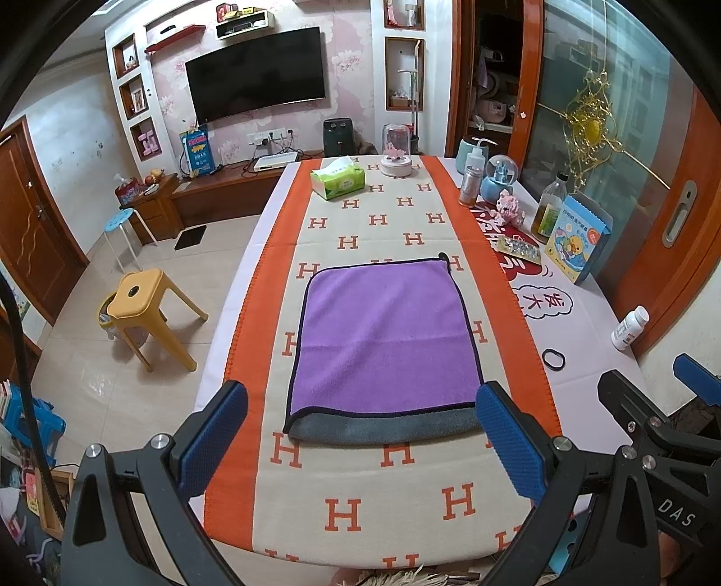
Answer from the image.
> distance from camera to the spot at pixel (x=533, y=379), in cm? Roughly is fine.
38 centimetres
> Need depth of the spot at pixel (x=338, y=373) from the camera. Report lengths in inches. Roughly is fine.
16 inches
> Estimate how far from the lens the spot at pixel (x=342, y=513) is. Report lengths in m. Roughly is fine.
0.28 metres
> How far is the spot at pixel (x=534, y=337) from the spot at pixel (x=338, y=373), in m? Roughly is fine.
0.35 metres
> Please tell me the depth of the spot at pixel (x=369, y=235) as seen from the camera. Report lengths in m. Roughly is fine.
0.63 metres
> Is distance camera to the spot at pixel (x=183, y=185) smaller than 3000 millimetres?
Yes
